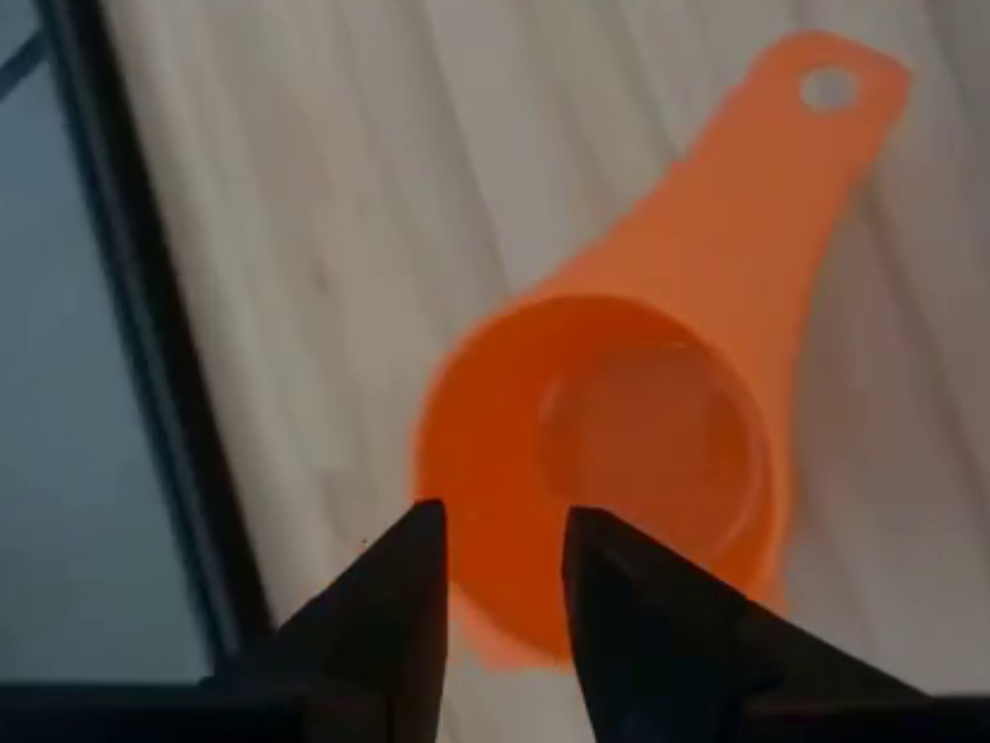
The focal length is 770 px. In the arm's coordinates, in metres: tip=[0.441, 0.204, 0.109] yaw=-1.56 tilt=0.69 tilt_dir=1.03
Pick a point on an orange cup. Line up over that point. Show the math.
Orange cup: pixel (619, 486)
Spot straight below the gripper: (729, 478)
Gap right in the image ≈ -0.029 m
Gap up in the image ≈ -0.004 m
Image right, in the arm's axes = (cos(yaw), sin(yaw)) = (cos(-1.56), sin(-1.56)) = (0.011, -1.000)
Image up, in the arm's axes = (-sin(yaw), cos(yaw)) = (1.000, 0.011)
Move = gap right * image right + gap up * image up = -0.029 * (0.011, -1.000) + (-0.004) * (1.000, 0.011) = (-0.004, 0.029) m
Goal = tip + move = (0.441, 0.204) + (-0.004, 0.029) = (0.437, 0.233) m
Length of the move = sqrt((-0.004)^2 + 0.029^2) = 0.029 m
Lined up already (within 0.02 m)? 0.029 >= 0.02, so no
